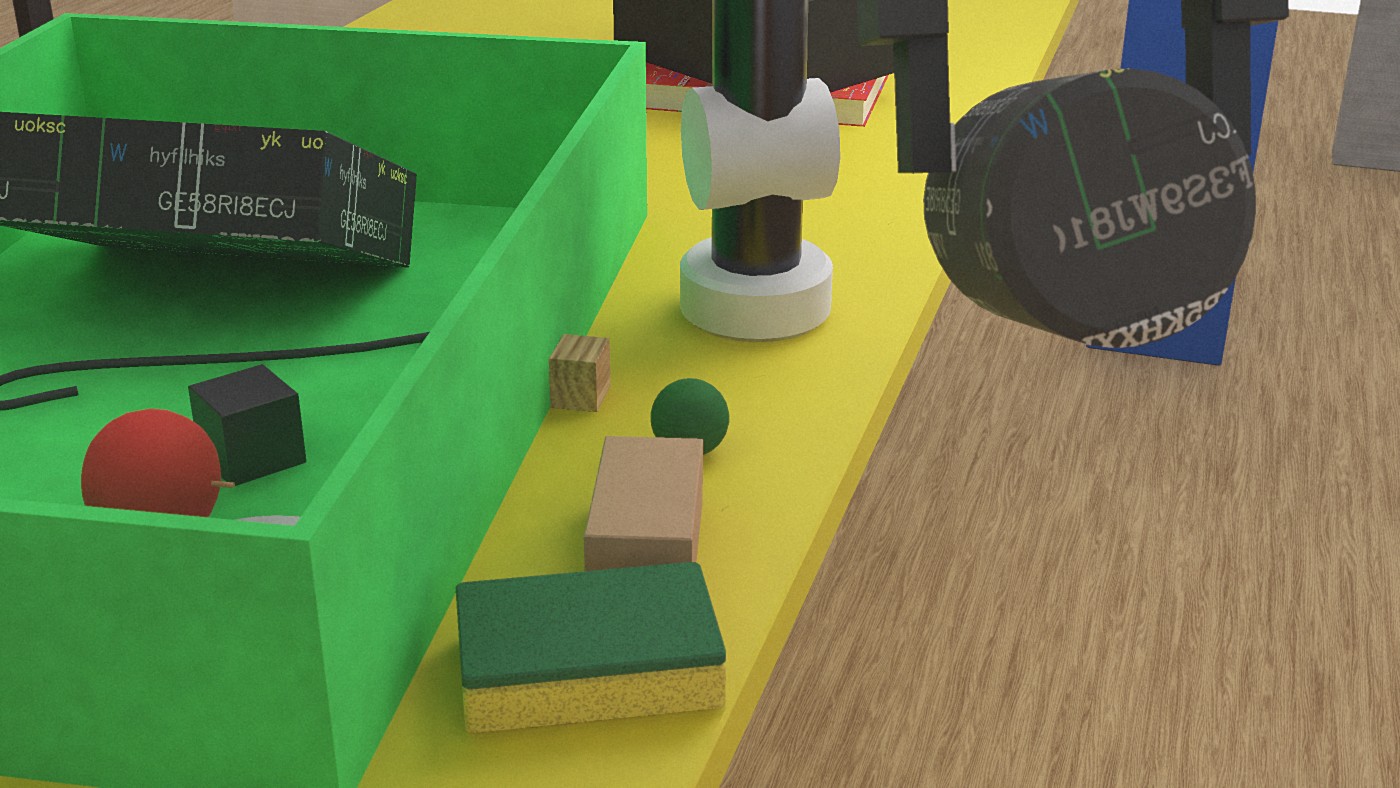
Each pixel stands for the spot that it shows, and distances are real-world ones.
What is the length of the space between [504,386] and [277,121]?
0.435 meters

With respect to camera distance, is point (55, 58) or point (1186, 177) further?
point (55, 58)

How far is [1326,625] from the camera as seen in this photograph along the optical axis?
2.224 metres

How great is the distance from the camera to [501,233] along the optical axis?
803mm

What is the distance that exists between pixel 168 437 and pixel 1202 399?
2301mm

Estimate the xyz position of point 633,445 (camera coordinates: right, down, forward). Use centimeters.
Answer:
(-3.1, 2.4, 79.4)

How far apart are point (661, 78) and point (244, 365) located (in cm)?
52.1

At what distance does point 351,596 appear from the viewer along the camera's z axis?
612 millimetres

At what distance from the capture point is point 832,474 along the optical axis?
84.1 centimetres

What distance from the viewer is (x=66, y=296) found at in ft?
3.341

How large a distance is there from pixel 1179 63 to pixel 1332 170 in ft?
4.074

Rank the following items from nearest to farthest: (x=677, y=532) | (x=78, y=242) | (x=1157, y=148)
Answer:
(x=1157, y=148) < (x=677, y=532) < (x=78, y=242)

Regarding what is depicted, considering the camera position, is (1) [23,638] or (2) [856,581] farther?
(2) [856,581]

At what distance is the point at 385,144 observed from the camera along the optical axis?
45.00 inches

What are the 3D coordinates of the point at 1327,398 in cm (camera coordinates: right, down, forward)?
(103.6, 0.7, 279.0)

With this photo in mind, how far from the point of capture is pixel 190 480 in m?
0.745

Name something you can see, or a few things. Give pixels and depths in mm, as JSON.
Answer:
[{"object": "box", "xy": [645, 503], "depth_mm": 748}, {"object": "sponge", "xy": [588, 647], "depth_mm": 666}]

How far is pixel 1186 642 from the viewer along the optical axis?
219.0 cm
